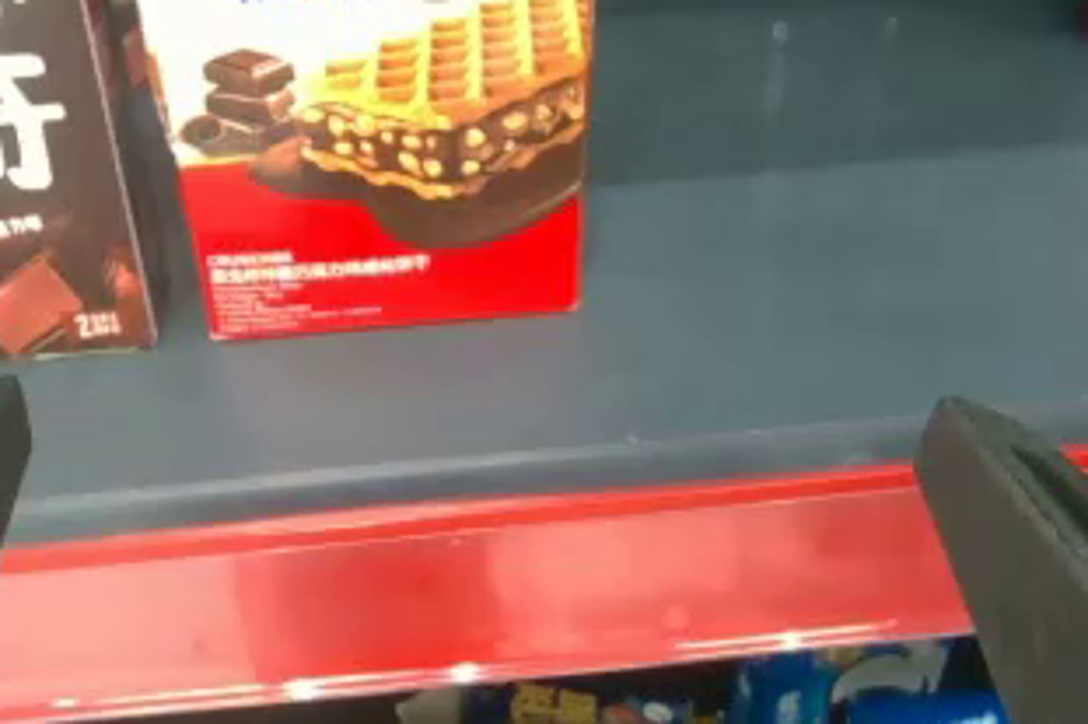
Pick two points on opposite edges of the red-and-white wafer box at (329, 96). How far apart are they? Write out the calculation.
True span ≈ 9.8 cm
Opposite edges: (159, 96), (589, 96)
Span in the image = 589 − 159 = 430 px
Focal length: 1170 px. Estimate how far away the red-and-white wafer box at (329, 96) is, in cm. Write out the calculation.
Distance from the camera = focal length × true span / span in the image = 1170 × 9.8 / 430 = 26.7 cm
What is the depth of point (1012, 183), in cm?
34.8
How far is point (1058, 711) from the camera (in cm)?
10.0
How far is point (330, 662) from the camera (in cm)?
25.8
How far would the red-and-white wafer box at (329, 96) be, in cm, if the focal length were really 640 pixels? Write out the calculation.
Distance from the camera = focal length × true span / span in the image = 640 × 9.8 / 430 = 14.6 cm
